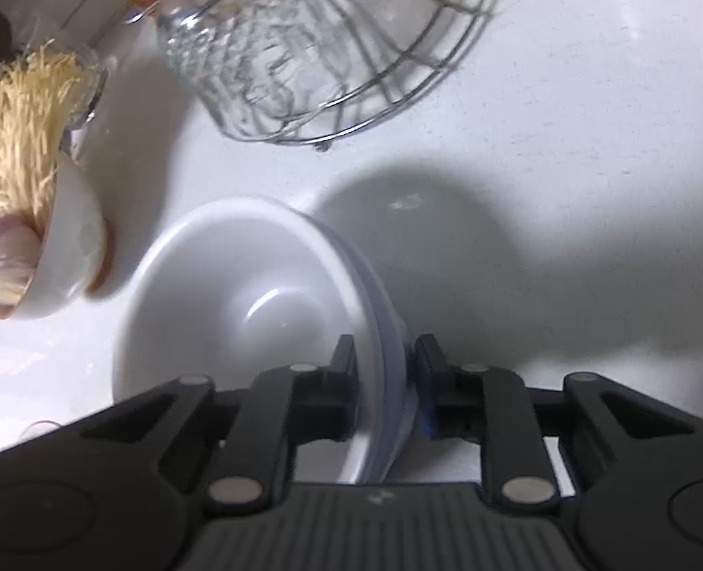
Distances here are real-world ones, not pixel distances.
Q: Any idea how far the point at 15,164 is from the point at 538,358?
A: 28.8 cm
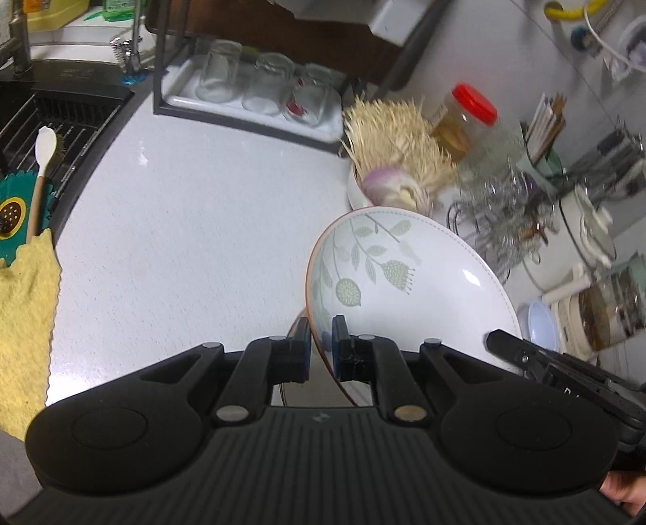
Q: Any idea how far the point at 399,19 is from the point at 101,155?
A: 38.8 cm
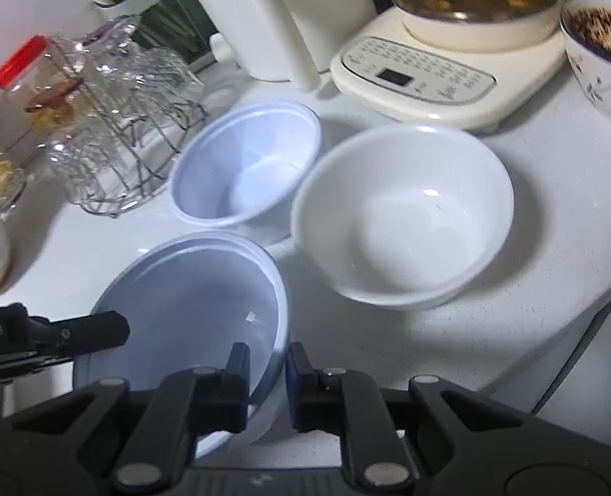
Q: Any idea how far the point at 151,137 is from the point at 94,37?
A: 13.8 cm
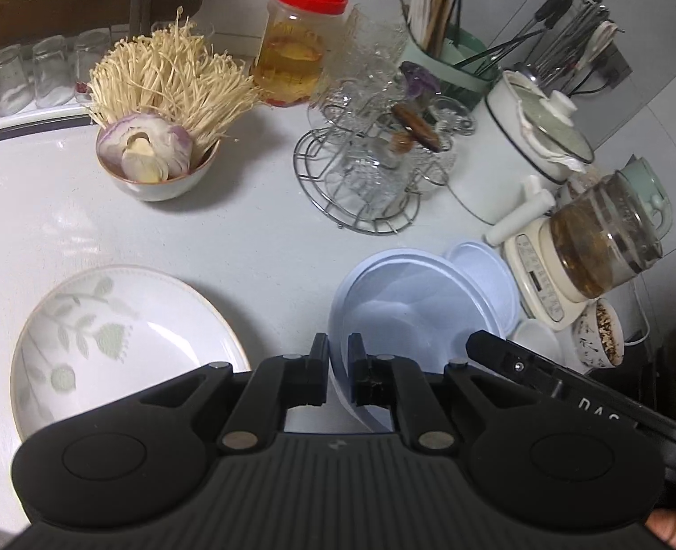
Q: Any idea how far the point at 380,145 is from the point at 312,383?
A: 24.9 cm
